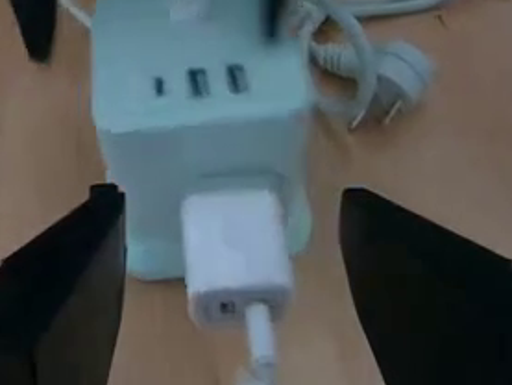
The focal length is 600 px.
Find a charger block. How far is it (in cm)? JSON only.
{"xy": [200, 87], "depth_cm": 18.2}
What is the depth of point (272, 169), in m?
0.19
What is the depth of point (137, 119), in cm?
17.6
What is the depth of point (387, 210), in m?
0.09
